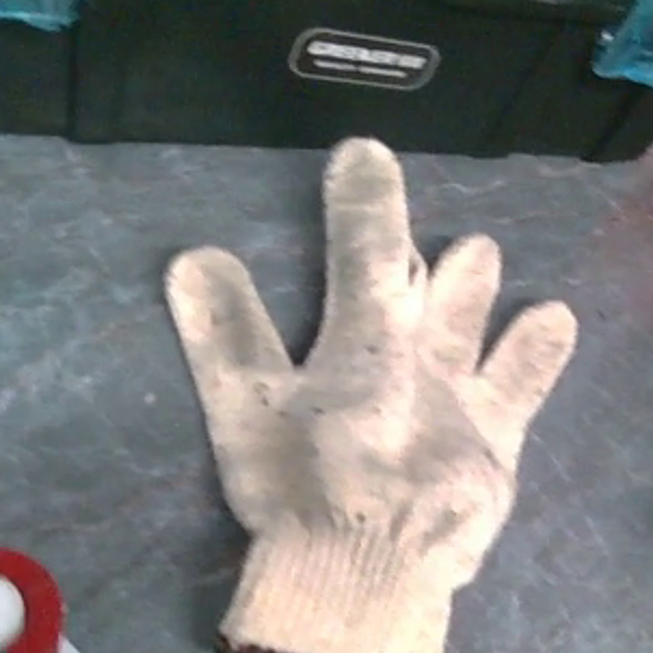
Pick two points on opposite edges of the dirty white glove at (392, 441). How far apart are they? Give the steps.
Real size ≈ 12.1 cm
Opposite edges: (188, 365), (514, 487)
Size in the image = √((514 − 188)² + (487 − 365)²) = 348 px
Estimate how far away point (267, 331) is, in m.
0.293
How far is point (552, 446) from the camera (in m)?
0.337
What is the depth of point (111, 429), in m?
0.272
